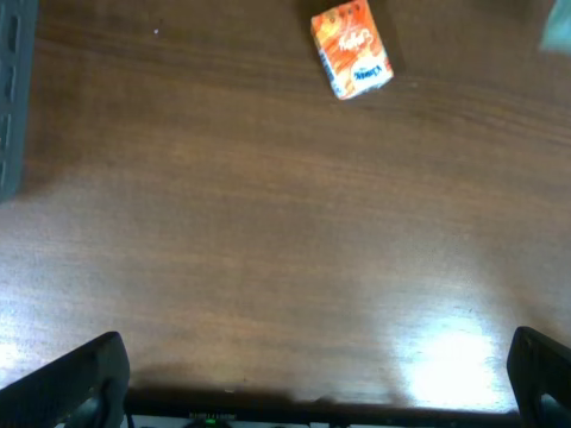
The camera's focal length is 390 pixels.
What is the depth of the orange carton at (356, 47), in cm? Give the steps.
Physical size ≈ 5.5 cm
Endpoints: (321, 60), (379, 39)
Size in pixels = √((379 − 321)² + (60 − 39)²) = 62 px
Distance = focal length × physical size / size in pixels = 390 × 5.5 / 62 = 34.6 cm
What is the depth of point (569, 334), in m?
0.450
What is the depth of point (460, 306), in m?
0.423
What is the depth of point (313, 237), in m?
0.388
